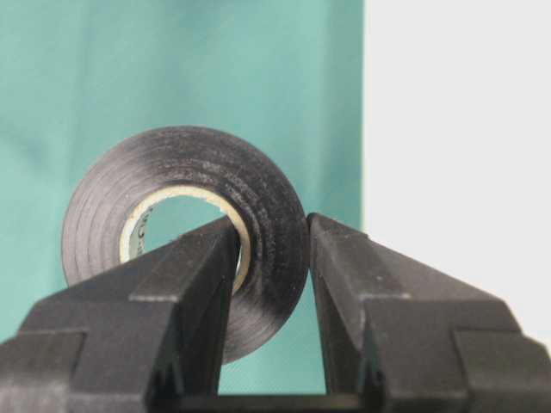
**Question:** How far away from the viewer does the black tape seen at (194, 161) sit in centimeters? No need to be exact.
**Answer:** about 15 centimeters

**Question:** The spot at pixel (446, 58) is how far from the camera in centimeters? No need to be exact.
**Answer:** about 27 centimeters

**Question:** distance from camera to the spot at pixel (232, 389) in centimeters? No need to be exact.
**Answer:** about 24 centimeters

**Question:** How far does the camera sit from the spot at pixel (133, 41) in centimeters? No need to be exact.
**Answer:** about 27 centimeters

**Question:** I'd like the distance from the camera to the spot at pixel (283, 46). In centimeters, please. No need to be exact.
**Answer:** about 27 centimeters

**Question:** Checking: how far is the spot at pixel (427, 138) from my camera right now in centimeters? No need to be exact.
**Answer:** about 27 centimeters

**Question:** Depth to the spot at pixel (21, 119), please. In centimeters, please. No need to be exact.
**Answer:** about 26 centimeters

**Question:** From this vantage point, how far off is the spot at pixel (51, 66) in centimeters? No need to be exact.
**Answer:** about 27 centimeters

